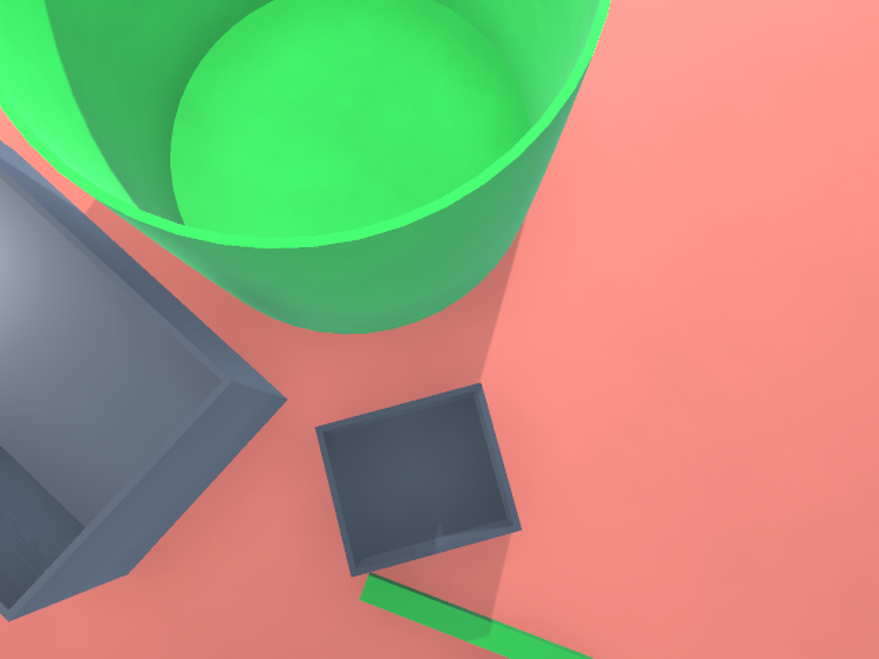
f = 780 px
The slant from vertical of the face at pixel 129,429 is 90 deg.
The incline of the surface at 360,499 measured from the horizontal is 0 deg.
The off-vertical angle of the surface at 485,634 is 90 deg.
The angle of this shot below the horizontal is 81 deg.
